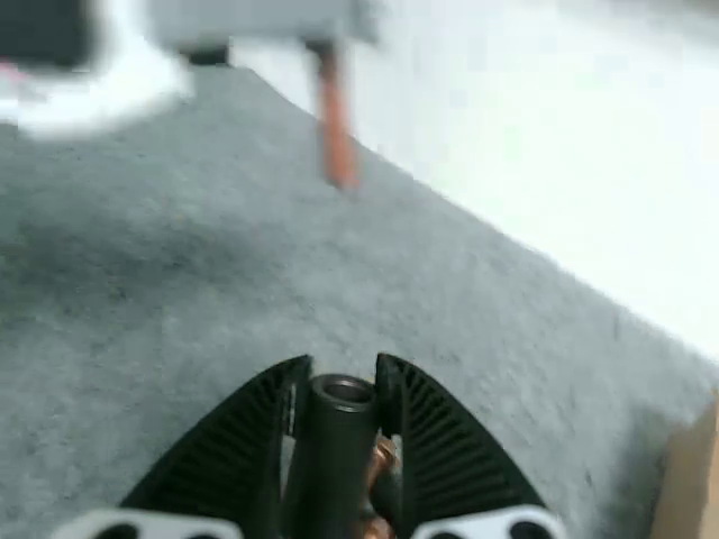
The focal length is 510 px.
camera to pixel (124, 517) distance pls About 7.0 cm from the camera.
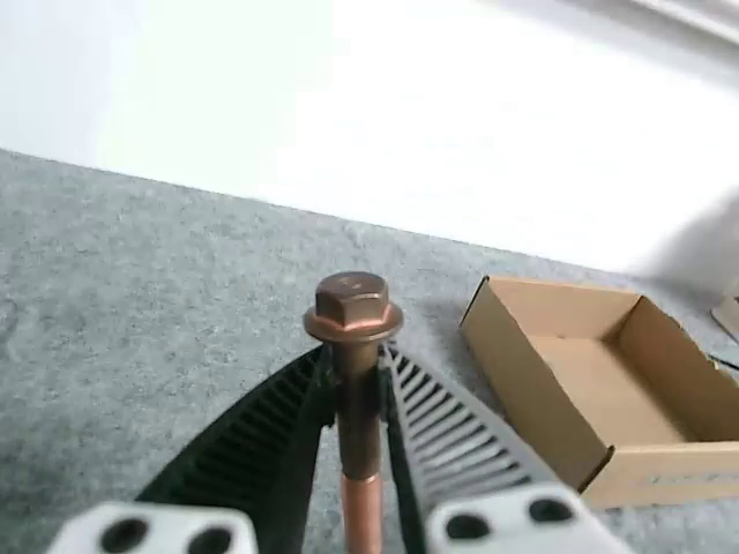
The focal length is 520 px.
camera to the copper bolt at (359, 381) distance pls About 11.5 cm from the camera.
